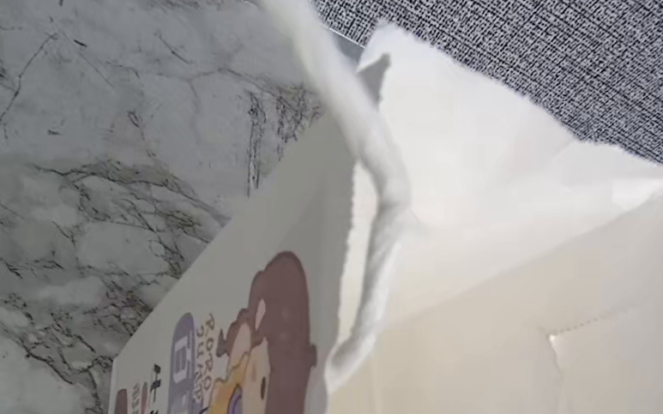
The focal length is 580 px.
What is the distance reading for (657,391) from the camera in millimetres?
198

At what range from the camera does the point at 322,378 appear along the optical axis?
8.8cm

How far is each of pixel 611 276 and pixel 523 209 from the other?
50 mm

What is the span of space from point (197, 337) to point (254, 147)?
318mm

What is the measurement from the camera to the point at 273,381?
10.2 cm

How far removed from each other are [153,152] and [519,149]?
1.004ft

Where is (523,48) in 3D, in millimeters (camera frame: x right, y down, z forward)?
(174, -130, 605)

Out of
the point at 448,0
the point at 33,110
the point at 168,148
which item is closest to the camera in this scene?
the point at 33,110

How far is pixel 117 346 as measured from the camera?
332 millimetres

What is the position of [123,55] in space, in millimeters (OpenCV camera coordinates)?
(-152, -99, 429)

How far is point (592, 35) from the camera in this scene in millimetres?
592

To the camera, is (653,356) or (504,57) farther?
(504,57)

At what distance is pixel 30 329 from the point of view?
0.310 metres

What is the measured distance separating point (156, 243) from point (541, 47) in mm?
412

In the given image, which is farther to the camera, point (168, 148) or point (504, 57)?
point (504, 57)

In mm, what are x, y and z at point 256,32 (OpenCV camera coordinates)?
(-65, -129, 506)

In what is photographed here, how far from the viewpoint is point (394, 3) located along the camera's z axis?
0.578 m

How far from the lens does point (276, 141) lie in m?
0.468

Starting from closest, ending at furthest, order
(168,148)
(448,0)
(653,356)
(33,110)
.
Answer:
(653,356)
(33,110)
(168,148)
(448,0)

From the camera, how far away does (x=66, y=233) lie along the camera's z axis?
0.348 metres

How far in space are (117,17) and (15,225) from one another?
0.177m

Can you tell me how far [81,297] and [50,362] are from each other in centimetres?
4.2
